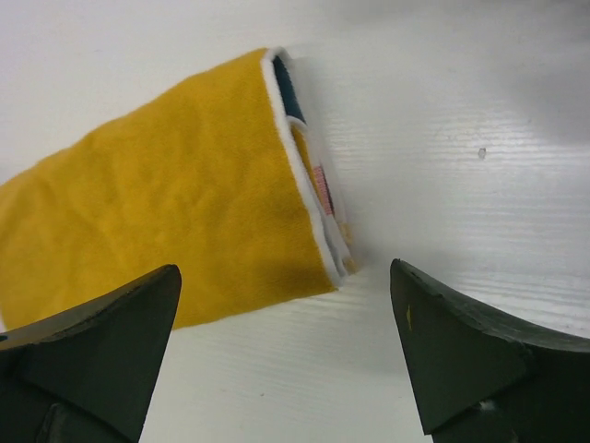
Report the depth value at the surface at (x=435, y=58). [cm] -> About 18.7 cm
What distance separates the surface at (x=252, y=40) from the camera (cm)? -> About 21.6 cm
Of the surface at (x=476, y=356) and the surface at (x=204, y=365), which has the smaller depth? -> The surface at (x=476, y=356)
